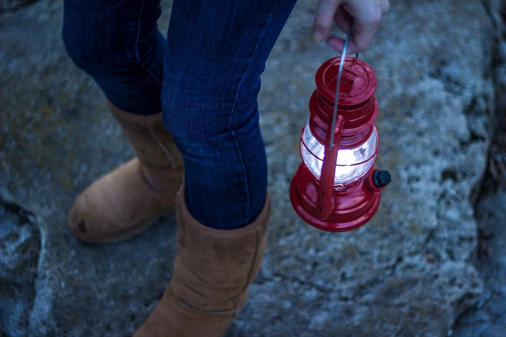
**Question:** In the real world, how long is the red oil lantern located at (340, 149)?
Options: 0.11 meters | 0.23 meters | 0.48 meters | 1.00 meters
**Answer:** 0.23 meters

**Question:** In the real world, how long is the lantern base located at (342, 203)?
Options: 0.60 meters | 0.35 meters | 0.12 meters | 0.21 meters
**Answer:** 0.12 meters

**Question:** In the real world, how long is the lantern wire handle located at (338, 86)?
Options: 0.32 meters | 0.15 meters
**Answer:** 0.15 meters

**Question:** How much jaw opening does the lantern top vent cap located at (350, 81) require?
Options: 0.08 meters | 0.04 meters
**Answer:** 0.08 meters

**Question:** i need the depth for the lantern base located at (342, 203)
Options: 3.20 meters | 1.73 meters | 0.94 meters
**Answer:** 0.94 meters

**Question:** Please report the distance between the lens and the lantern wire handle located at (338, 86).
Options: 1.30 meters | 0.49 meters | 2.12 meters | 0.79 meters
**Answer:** 0.79 meters

